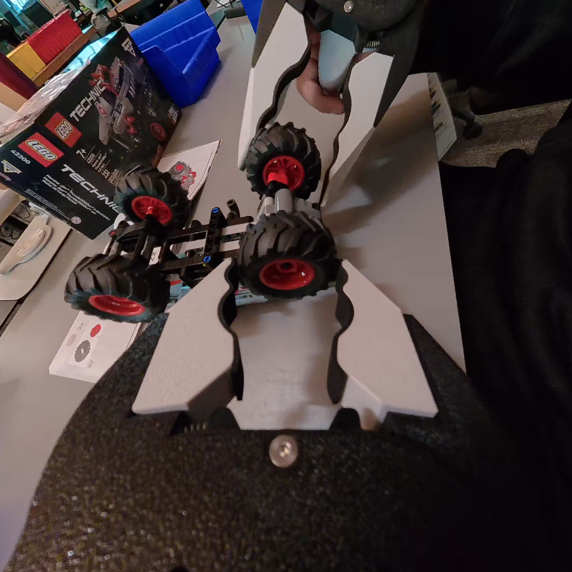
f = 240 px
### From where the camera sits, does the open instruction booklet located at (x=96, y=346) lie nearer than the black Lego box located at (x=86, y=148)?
Yes

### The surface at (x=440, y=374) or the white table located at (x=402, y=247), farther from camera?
The white table located at (x=402, y=247)

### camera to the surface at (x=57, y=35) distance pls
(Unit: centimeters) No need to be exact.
145cm

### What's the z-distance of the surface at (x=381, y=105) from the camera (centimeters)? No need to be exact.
17cm

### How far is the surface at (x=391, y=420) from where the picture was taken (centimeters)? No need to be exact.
6cm

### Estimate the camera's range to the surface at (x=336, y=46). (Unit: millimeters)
176mm

